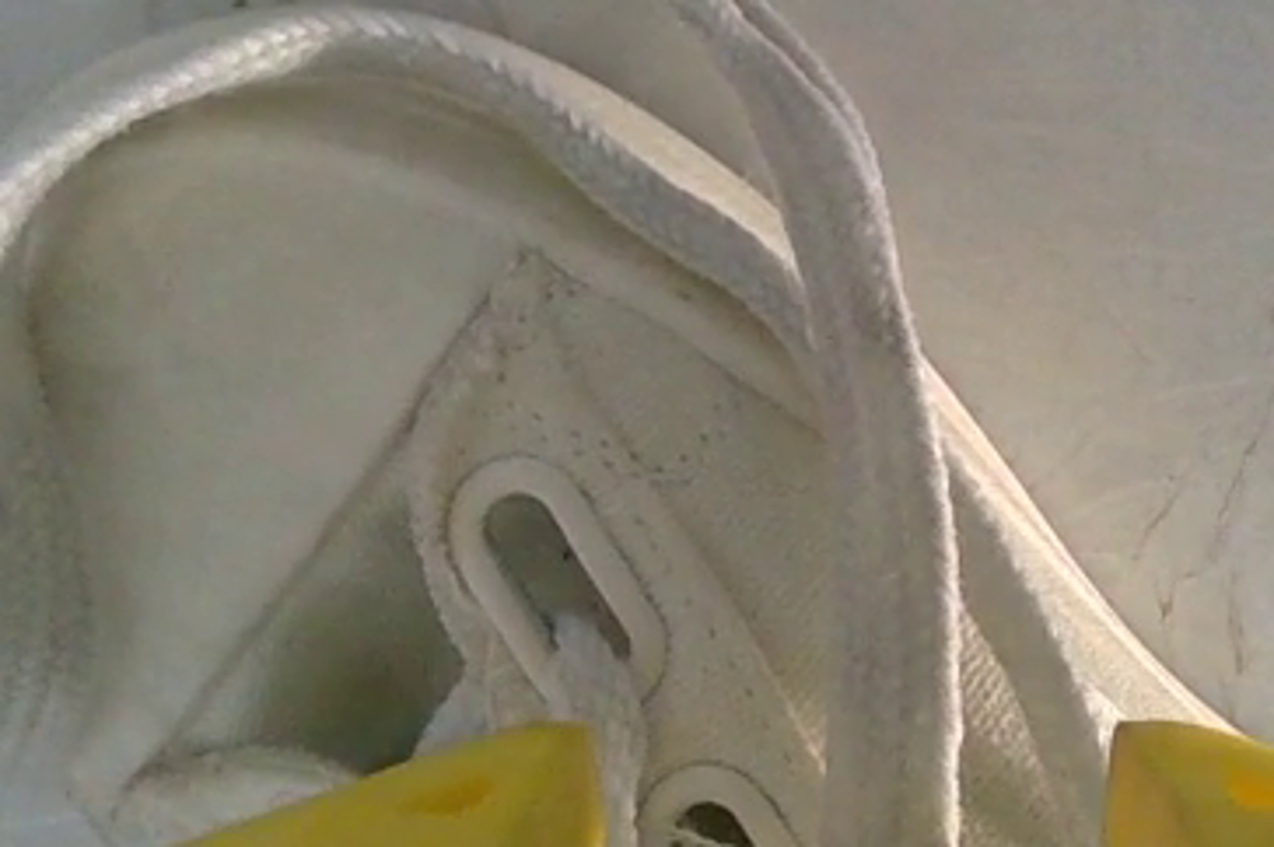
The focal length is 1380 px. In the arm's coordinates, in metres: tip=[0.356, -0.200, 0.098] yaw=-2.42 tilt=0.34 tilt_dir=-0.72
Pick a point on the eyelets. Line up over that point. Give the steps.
Eyelets: at (540, 561)
Where the gripper would land: (860, 706)
Gap right in the image ≈ -0.027 m
Gap up in the image ≈ 0.008 m
Image right, in the arm's axes = (cos(yaw), sin(yaw)) = (cos(-2.42), sin(-2.42)) = (-0.751, -0.661)
Image up, in the arm's axes = (-sin(yaw), cos(yaw)) = (0.661, -0.751)
Move = gap right * image right + gap up * image up = -0.027 * (-0.751, -0.661) + 0.008 * (0.661, -0.751) = (0.026, 0.012) m
New position = tip + move = (0.356, -0.200) + (0.026, 0.012) = (0.382, -0.188) m
Distance to move = sqrt(0.026^2 + 0.012^2) = 0.029 m
Lined up before the move (within 0.02 m)? 0.029 >= 0.02, so no
